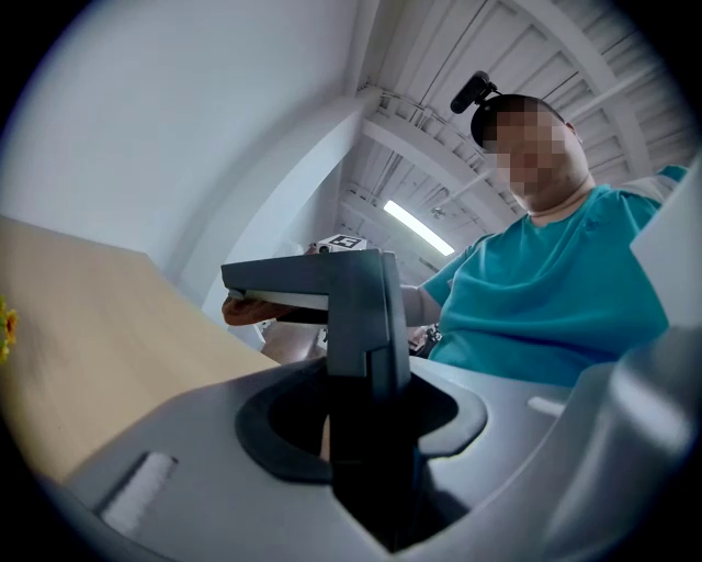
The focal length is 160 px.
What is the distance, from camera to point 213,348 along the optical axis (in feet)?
1.21

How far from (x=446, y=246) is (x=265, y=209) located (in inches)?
84.78

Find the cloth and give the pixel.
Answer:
(239, 312)

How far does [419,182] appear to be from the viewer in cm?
201.7

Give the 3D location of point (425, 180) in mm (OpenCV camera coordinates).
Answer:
(952, -1324, 1935)

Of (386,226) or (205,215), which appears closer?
(205,215)

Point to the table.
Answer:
[88, 330]

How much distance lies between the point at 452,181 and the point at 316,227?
2.44m

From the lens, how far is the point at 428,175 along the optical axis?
1.83 metres

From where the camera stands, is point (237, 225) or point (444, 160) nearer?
point (237, 225)

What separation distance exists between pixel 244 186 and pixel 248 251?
42.1 centimetres

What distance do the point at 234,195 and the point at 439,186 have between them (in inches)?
88.74

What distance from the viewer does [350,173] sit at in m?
2.52

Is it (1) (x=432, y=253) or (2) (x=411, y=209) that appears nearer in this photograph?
(2) (x=411, y=209)

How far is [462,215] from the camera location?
2089 millimetres

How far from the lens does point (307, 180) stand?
115.2cm

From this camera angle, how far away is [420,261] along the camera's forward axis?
3853 millimetres

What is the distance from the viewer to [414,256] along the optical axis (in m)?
3.85

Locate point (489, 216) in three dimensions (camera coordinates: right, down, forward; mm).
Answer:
(1490, -686, 1460)
